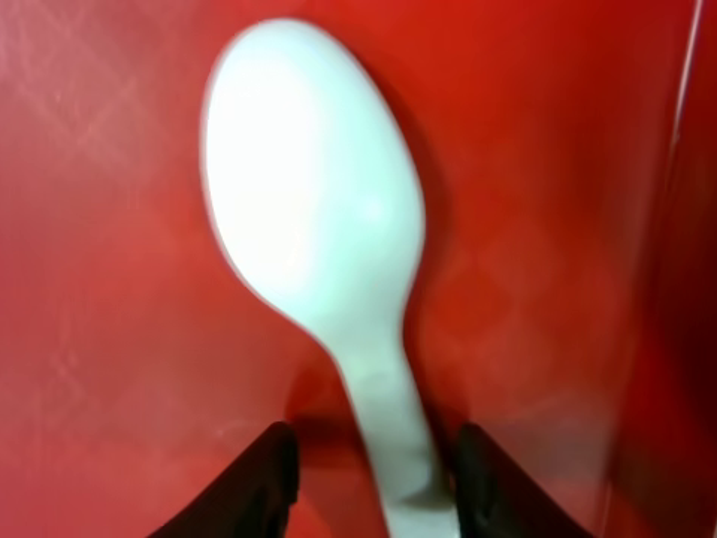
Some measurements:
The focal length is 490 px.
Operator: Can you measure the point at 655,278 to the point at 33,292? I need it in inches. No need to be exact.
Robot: Straight line: 5 inches.
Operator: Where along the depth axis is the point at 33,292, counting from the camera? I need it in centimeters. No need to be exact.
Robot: It's 10 centimeters away.
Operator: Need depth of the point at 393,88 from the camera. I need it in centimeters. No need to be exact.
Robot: I'd say 8 centimeters.
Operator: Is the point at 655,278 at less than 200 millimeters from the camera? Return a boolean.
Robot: true
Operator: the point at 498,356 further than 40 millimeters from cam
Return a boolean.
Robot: true
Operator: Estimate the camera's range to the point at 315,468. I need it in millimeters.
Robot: It's roughly 101 millimeters from the lens.
